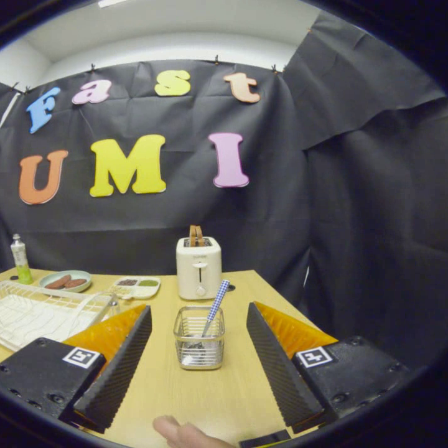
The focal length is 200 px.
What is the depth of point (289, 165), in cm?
86.1
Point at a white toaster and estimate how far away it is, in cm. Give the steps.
Pixel: (197, 259)
Opposite edges: (177, 269), (221, 267)
Span in the image = sqrt((221 - 177)^2 + (269 - 267)^2) = 44 px
True span: about 11.4 cm
Distance = focal length * true span / span in the image = 200 * 11.4 / 44 = 51.8 cm
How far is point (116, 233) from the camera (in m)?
0.79
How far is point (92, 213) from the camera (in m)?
0.77
